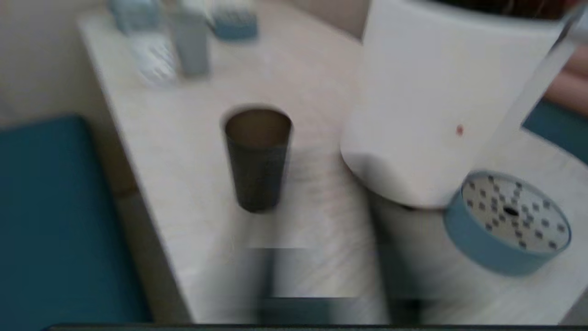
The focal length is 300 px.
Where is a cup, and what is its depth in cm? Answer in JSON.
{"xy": [257, 158], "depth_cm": 30.9}
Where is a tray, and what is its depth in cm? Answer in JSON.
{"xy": [509, 220], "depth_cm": 34.5}
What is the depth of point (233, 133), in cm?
34.0
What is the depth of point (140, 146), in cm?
46.0
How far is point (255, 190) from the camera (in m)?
0.350
